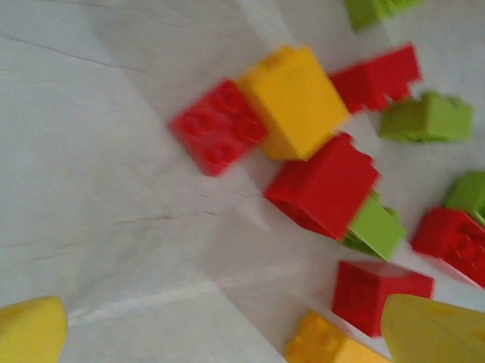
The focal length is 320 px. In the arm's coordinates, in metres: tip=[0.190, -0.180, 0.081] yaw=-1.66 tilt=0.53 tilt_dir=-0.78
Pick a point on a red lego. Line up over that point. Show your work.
Red lego: at (219, 130)
Where the gripper would land: (174, 258)
Offset right in the image ≈ 0.016 m
Offset up in the image ≈ 0.060 m
Image right, in the arm's axes = (cos(yaw), sin(yaw)) = (cos(-1.66), sin(-1.66)) = (-0.089, -0.996)
Image up, in the arm's axes = (-sin(yaw), cos(yaw)) = (0.996, -0.089)
Move = offset right * image right + offset up * image up = 0.016 * (-0.089, -0.996) + 0.060 * (0.996, -0.089) = (0.058, -0.021) m
Target = tip + move = (0.190, -0.180) + (0.058, -0.021) = (0.248, -0.201) m
Distance to move = sqrt(0.058^2 + (-0.021)^2) = 0.062 m
Lined up already (within 0.02 m)? 0.062 >= 0.02, so no
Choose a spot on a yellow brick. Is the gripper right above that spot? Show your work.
Yellow brick: at (321, 353)
Where the gripper would land: (174, 258)
Offset right in the image ≈ 0.069 m
Offset up in the image ≈ -0.049 m
Image right, in the arm's axes = (cos(yaw), sin(yaw)) = (cos(-1.66), sin(-1.66)) = (-0.089, -0.996)
Image up, in the arm's axes = (-sin(yaw), cos(yaw)) = (0.996, -0.089)
Move = offset right * image right + offset up * image up = 0.069 * (-0.089, -0.996) + (-0.049) * (0.996, -0.089) = (-0.055, -0.064) m
Target = tip + move = (0.190, -0.180) + (-0.055, -0.064) = (0.135, -0.244) m
Distance to move = sqrt((-0.055)^2 + (-0.064)^2) = 0.084 m
Lined up (within 0.02 m)? 0.084 >= 0.02, so no
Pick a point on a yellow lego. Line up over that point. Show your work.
Yellow lego: at (287, 89)
Where the gripper would land: (174, 258)
Offset right in the image ≈ 0.040 m
Offset up in the image ≈ 0.076 m
Image right, in the arm's axes = (cos(yaw), sin(yaw)) = (cos(-1.66), sin(-1.66)) = (-0.089, -0.996)
Image up, in the arm's axes = (-sin(yaw), cos(yaw)) = (0.996, -0.089)
Move = offset right * image right + offset up * image up = 0.040 * (-0.089, -0.996) + 0.076 * (0.996, -0.089) = (0.072, -0.047) m
Target = tip + move = (0.190, -0.180) + (0.072, -0.047) = (0.262, -0.227) m
Distance to move = sqrt(0.072^2 + (-0.047)^2) = 0.086 m
Lined up already (within 0.02 m)? 0.086 >= 0.02, so no
